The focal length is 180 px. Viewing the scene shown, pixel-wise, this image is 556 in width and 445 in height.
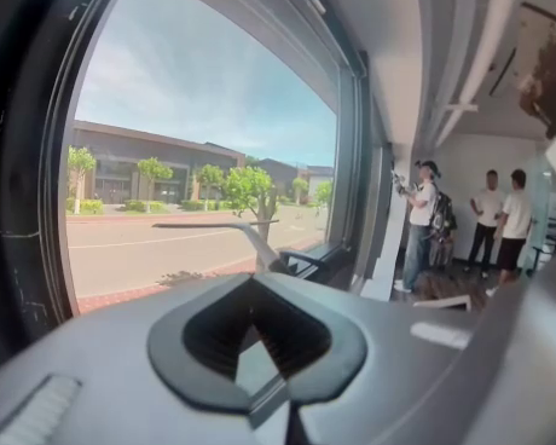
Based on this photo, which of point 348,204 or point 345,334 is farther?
point 348,204

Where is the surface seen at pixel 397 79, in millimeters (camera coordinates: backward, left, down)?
(-636, -586, -623)

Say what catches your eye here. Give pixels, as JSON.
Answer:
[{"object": "squeegee blade", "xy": [209, 226]}]

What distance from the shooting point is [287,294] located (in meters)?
0.088

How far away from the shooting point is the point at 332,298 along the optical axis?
86 millimetres

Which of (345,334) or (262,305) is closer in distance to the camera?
(345,334)

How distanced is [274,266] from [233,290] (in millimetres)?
159

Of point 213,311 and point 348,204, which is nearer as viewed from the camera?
point 213,311

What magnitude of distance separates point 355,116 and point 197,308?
2.456 ft

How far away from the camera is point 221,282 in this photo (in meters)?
0.094

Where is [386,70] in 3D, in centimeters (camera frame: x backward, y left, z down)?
(-59.3, -50.6, -62.5)

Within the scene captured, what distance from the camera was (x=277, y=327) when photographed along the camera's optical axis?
0.306 feet

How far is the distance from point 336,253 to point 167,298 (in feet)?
1.971

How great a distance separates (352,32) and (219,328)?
819mm

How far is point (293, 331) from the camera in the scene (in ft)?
0.278

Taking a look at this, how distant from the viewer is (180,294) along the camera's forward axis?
0.078 m

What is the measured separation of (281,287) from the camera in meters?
0.095

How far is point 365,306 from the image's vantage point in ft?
0.260
